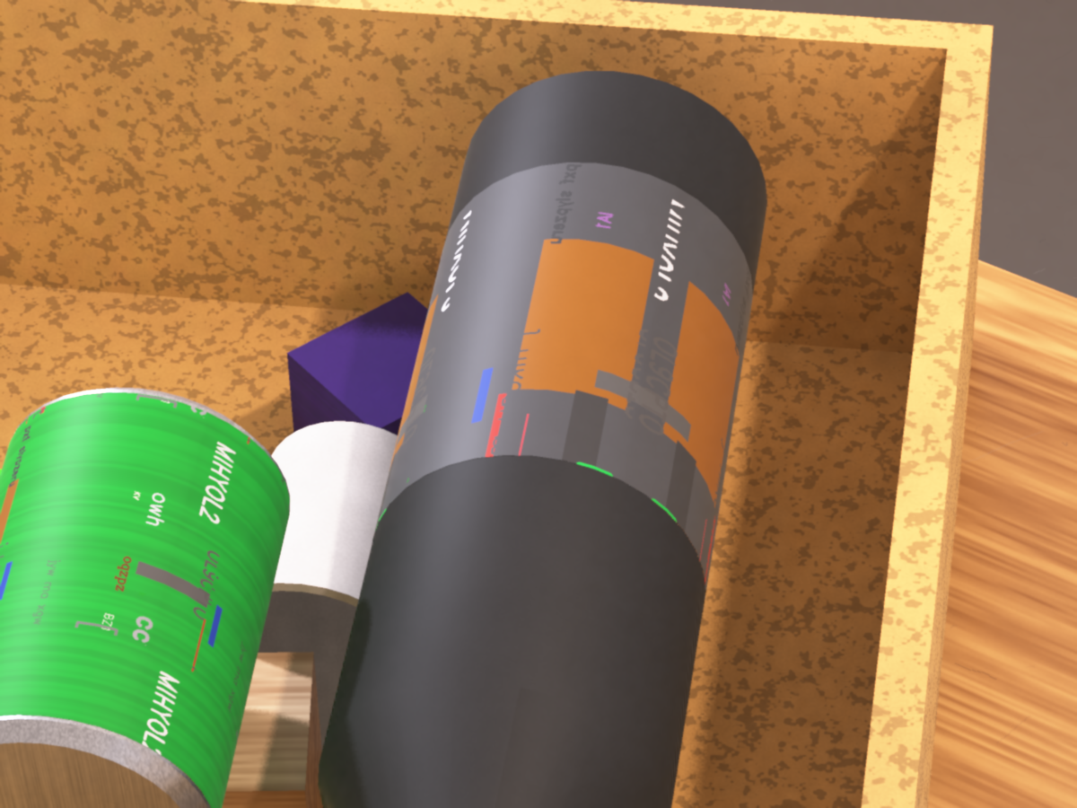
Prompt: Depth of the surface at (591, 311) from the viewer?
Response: ~1.1 meters

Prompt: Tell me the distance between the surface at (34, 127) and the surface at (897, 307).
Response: ~0.3 meters

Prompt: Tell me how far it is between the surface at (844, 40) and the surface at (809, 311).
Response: ~0.1 meters

